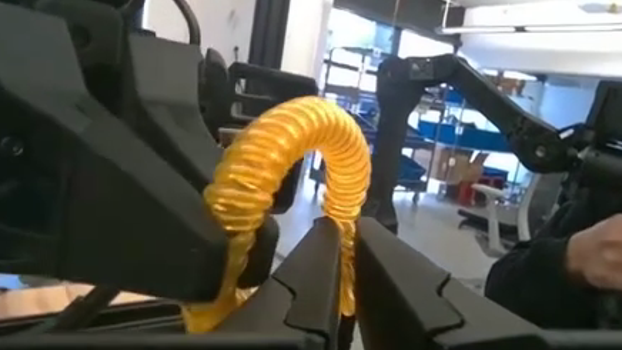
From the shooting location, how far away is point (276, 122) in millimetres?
82

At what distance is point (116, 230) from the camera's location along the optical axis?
0.08m

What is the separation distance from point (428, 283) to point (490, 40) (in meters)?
5.53

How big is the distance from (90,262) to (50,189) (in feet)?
0.06

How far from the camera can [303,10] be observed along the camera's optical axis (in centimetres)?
426.7

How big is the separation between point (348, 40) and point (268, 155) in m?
4.91

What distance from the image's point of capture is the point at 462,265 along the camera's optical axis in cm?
354.4

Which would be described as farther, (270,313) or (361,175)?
(361,175)

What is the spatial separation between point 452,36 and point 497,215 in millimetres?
2898

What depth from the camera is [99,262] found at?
82mm

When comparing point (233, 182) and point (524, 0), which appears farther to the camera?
point (524, 0)

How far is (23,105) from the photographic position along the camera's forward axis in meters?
0.09

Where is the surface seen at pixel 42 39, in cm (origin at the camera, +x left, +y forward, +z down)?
(5.9, 9.9, -3.0)

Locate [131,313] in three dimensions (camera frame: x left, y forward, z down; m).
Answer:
(0.234, 0.605, 0.180)

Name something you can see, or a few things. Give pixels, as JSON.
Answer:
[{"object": "yellow coil", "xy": [344, 253]}]

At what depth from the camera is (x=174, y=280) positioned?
0.07m

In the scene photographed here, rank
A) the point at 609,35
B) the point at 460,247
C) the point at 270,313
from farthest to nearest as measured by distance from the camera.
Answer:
the point at 609,35, the point at 460,247, the point at 270,313

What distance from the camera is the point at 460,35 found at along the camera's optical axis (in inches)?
200.42
